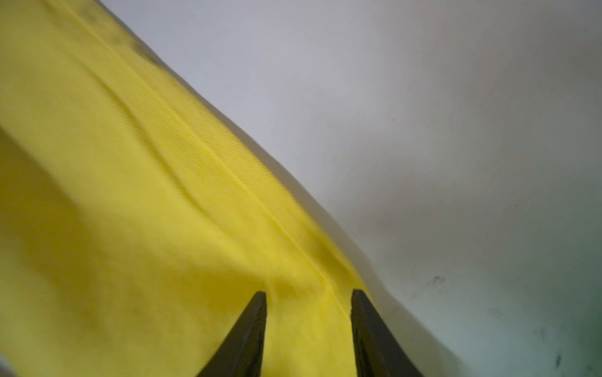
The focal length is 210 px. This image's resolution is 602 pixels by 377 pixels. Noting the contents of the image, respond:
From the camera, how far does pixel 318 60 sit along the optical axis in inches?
5.38

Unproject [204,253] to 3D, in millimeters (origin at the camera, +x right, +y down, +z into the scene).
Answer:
(-62, 39, 128)

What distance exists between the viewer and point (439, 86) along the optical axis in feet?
0.46

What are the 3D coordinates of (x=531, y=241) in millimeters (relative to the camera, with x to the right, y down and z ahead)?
(151, 36, 141)

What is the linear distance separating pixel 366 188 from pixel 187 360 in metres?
0.14

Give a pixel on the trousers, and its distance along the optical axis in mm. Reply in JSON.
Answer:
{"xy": [130, 195], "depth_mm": 126}

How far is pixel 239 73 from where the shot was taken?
134 mm

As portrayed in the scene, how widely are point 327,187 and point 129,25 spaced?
0.514ft

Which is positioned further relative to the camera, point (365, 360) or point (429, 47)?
point (429, 47)

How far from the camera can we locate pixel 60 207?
0.402ft

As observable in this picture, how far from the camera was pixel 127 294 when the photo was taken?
0.12m

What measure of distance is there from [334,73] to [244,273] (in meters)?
0.13

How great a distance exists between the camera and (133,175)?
0.416 ft

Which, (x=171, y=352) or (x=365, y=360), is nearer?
(x=365, y=360)

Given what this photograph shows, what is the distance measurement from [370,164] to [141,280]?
0.15m

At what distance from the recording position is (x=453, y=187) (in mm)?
139

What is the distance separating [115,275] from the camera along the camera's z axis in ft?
0.40
